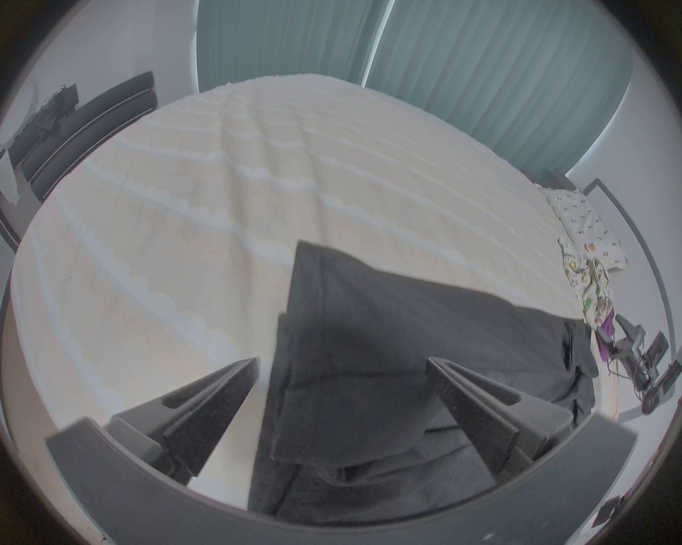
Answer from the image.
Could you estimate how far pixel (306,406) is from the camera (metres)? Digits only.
0.084
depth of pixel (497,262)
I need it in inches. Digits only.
7.9
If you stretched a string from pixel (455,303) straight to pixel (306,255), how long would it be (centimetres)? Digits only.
13.0
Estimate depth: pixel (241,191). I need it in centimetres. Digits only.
15.2
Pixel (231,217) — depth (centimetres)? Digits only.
13.4
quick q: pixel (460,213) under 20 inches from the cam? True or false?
True.
